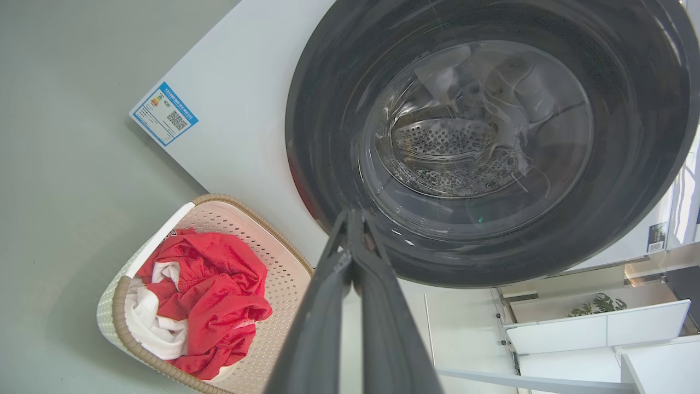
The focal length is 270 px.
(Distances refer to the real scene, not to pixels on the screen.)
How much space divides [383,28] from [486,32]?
0.348 feet

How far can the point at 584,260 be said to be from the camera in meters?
0.39

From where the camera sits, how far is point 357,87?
12.85 inches

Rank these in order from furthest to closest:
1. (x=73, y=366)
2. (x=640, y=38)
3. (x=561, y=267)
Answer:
(x=561, y=267)
(x=73, y=366)
(x=640, y=38)

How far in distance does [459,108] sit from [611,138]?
17.4 centimetres

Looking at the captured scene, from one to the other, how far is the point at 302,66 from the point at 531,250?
43.2 centimetres

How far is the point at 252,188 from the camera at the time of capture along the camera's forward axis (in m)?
0.48

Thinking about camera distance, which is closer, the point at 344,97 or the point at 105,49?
the point at 344,97

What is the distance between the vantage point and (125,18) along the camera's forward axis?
49.1cm

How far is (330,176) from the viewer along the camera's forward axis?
0.40 m

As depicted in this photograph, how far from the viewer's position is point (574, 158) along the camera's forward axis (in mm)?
331

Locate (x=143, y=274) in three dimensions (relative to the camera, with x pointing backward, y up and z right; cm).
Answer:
(-38.6, -9.8, -30.8)

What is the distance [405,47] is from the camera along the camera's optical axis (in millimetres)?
291

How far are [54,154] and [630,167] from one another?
75.9 cm

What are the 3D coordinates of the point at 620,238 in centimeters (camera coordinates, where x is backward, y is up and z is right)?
(-35.2, -4.0, 37.1)

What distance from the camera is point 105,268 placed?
1.238 ft

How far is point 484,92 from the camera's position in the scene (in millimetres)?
334

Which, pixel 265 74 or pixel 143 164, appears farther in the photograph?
pixel 143 164

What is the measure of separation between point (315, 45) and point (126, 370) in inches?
19.95

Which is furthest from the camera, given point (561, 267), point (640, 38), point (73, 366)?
point (561, 267)

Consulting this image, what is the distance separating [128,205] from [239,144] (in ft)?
0.69

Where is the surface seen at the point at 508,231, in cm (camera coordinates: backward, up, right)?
(-42.7, -3.6, 25.4)

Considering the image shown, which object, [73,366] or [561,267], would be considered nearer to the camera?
[73,366]
